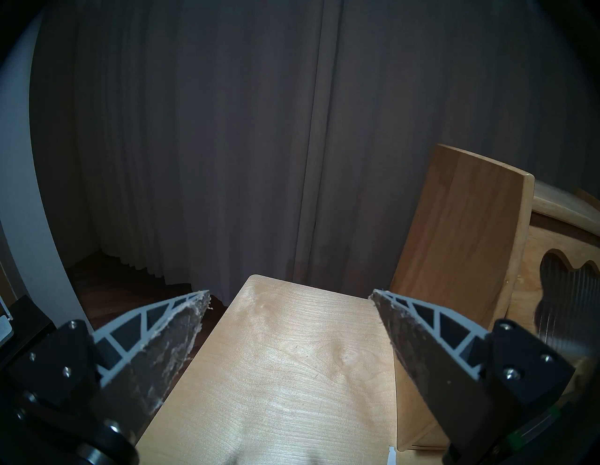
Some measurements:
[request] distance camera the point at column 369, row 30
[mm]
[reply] 757 mm.
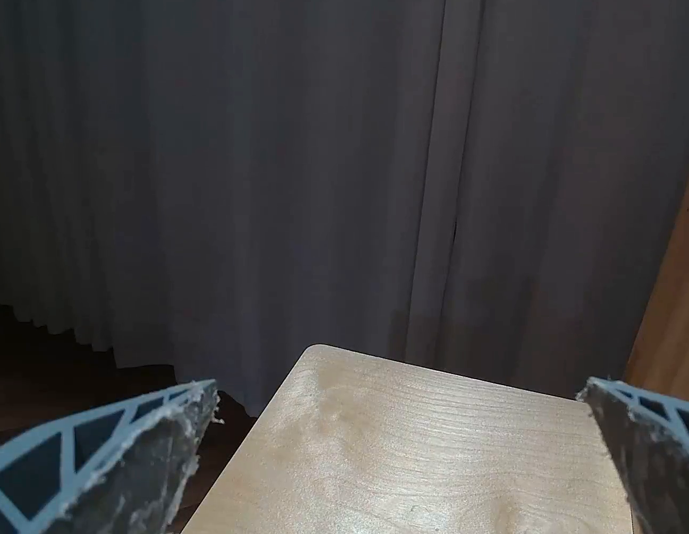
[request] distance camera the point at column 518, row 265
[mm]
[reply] 1091 mm.
